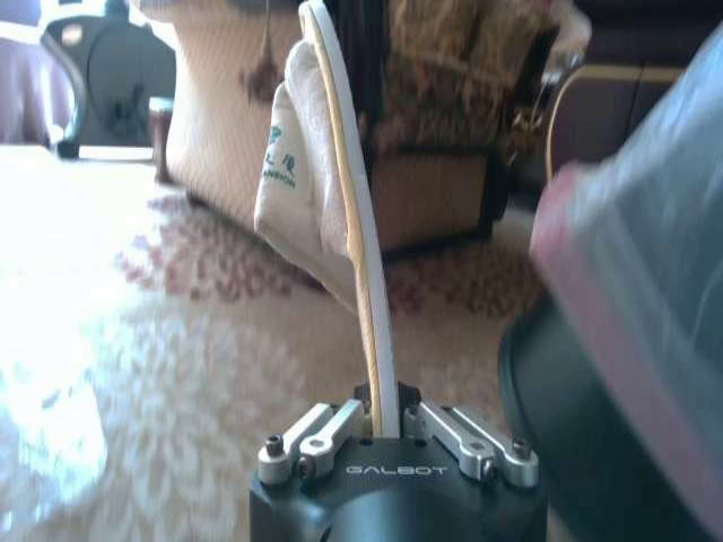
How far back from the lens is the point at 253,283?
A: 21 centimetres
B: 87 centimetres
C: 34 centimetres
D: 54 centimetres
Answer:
B
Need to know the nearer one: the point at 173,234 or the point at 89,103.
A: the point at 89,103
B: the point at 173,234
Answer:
B
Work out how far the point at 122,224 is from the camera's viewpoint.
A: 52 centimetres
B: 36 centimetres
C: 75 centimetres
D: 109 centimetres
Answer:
D
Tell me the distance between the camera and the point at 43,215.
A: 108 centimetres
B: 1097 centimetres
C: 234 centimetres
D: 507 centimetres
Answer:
A
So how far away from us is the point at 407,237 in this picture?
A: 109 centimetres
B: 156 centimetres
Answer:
A
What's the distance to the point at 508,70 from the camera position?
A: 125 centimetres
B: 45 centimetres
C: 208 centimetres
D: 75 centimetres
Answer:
A
